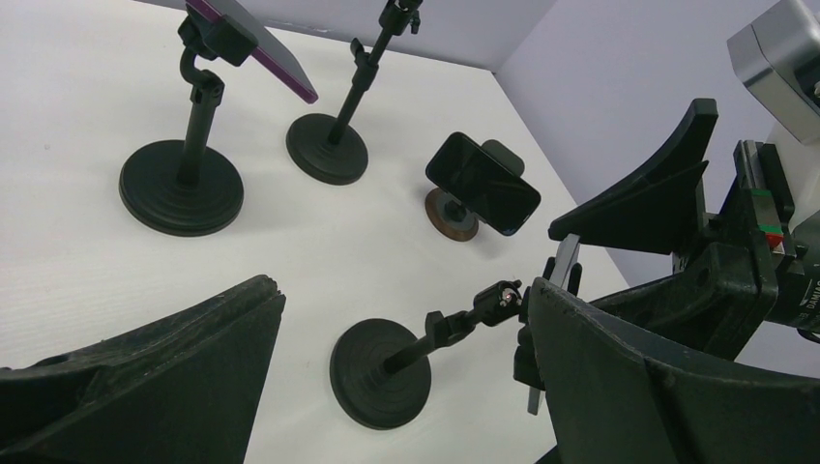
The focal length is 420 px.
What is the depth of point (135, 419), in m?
0.074
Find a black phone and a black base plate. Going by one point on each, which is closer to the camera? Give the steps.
Black phone: pixel (465, 171), depth ≈ 55.2 cm
Black base plate: pixel (383, 398), depth ≈ 41.5 cm
Depths: 41.5 < 55.2
Answer: black base plate
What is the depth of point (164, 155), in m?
0.421
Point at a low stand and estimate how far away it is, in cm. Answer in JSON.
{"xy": [326, 145], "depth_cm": 54.7}
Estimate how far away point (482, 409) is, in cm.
48.7
